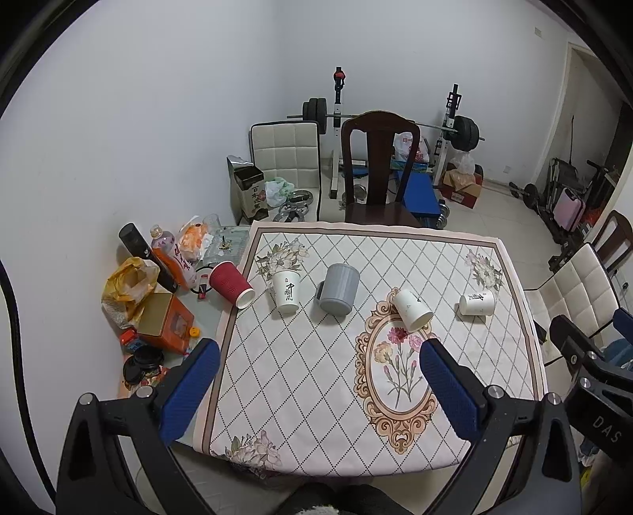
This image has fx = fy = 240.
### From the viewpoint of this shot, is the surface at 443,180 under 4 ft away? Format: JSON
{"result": false}

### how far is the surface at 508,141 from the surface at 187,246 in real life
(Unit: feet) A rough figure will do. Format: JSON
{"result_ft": 10}

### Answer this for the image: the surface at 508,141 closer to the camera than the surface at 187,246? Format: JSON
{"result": false}

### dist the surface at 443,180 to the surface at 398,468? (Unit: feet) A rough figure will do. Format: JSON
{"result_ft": 8}

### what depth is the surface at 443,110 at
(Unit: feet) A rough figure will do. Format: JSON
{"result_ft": 6}

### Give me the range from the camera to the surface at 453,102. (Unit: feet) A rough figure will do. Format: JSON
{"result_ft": 5}

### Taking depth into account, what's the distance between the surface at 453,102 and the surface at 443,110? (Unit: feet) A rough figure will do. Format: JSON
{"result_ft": 1}

